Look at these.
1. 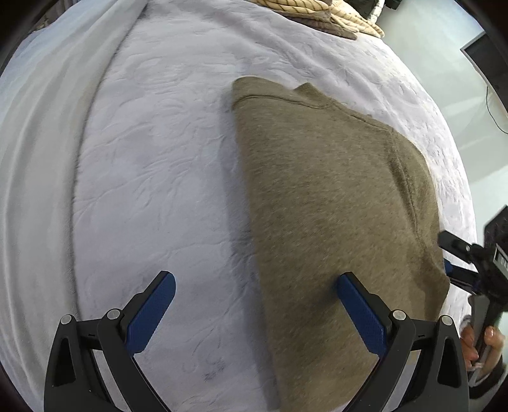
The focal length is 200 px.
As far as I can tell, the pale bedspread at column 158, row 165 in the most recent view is 14.0 cm from the camera.
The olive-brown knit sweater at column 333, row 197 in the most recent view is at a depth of 13.0 cm.
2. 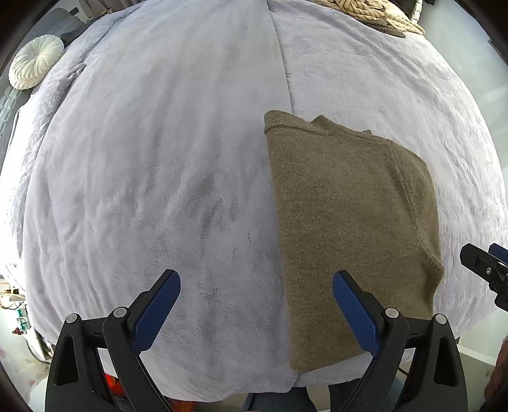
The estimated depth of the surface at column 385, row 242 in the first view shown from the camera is 13.2 cm.
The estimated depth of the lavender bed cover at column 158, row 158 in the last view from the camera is 26.3 cm.
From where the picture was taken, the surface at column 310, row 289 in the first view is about 11.1 cm away.
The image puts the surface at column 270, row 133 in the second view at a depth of 26.1 cm.
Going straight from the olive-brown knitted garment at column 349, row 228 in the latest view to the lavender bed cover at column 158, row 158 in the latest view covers 29.1 cm.
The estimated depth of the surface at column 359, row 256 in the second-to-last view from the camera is 12.2 cm.
